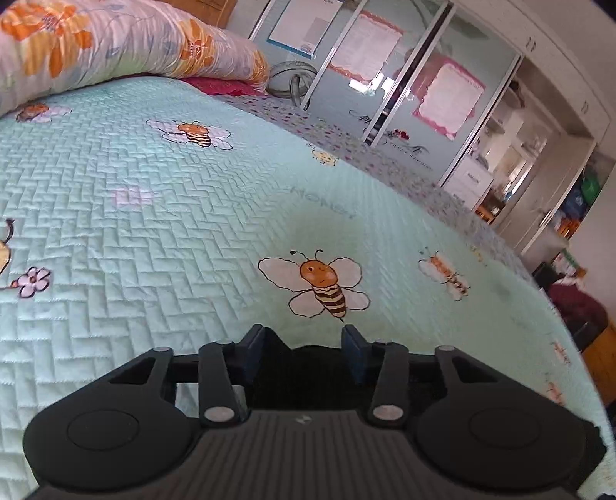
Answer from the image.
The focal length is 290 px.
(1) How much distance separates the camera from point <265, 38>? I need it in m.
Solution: 1.873 metres
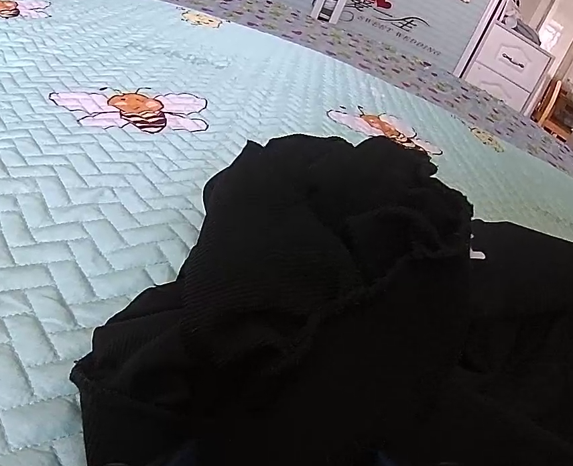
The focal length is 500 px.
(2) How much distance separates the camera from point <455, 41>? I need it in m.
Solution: 2.312 metres
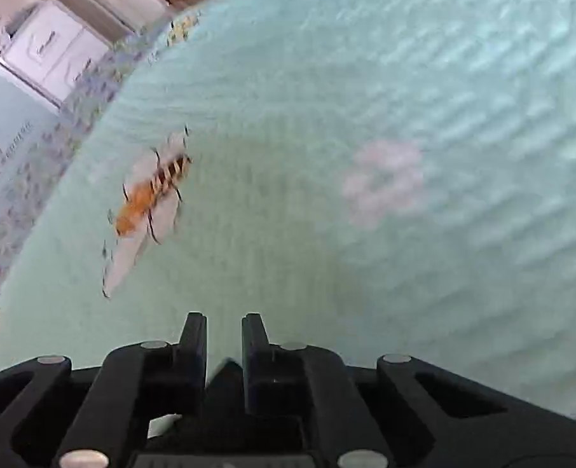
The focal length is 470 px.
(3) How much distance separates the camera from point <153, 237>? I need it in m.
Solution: 0.363 metres
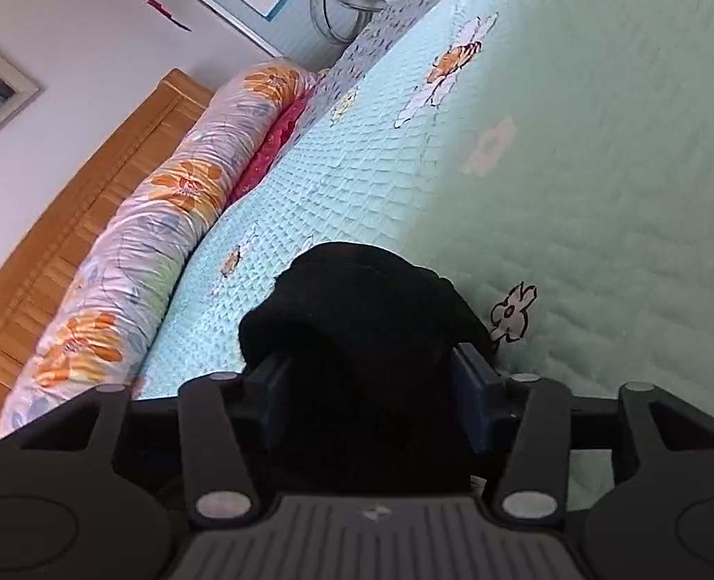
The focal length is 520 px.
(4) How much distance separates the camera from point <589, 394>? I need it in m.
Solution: 0.167 metres
